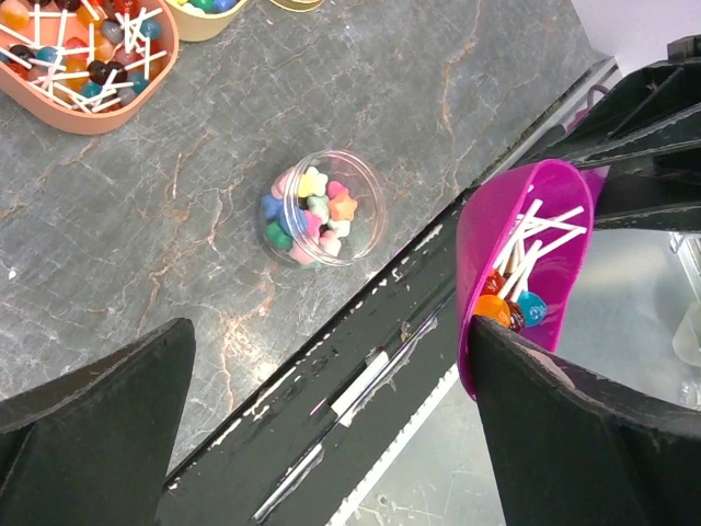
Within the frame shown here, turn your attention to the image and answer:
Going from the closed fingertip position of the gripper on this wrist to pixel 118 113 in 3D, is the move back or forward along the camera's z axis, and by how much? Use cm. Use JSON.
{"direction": "forward", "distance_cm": 12.2}

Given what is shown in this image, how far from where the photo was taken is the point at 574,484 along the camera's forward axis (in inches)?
3.27

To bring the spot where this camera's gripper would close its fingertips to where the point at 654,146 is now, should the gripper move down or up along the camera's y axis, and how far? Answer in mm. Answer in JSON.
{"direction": "up", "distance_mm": 67}

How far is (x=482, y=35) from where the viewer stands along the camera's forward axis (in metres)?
0.538

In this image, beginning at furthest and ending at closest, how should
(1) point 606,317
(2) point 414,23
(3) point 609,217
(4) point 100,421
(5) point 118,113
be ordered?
(1) point 606,317 > (2) point 414,23 > (5) point 118,113 > (3) point 609,217 > (4) point 100,421

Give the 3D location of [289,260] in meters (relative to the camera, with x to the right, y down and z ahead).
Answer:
(-0.048, -0.002, 0.372)

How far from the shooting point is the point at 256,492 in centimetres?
33.9

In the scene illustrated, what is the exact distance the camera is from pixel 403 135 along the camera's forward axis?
45.6cm

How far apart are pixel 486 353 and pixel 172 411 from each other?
8.6 cm

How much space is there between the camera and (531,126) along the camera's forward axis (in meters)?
0.592

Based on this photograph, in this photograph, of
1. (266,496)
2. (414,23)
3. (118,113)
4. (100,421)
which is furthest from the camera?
(414,23)

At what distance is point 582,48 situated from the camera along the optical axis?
0.659m

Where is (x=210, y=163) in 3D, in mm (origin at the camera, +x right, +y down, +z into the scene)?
(-103, -73, 345)

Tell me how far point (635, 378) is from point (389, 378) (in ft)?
1.390

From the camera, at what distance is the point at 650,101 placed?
0.213 metres

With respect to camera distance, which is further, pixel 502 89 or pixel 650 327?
pixel 650 327

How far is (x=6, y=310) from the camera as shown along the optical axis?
0.267 m

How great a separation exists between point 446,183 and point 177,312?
0.292 meters

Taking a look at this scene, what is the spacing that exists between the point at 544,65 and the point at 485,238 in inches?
21.19

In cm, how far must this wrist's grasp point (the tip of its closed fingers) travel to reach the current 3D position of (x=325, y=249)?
22.3

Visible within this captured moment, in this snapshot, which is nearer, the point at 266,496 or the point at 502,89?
the point at 266,496

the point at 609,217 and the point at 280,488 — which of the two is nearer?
the point at 609,217

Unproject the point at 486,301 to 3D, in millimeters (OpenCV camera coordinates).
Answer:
(47, 14, 167)

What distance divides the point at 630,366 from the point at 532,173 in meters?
0.583

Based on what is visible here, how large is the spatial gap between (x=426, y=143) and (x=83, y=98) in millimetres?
305

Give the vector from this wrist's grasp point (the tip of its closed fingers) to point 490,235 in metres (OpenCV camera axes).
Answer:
(0.055, -0.029, 0.015)

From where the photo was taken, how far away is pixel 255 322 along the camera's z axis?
1.161 ft
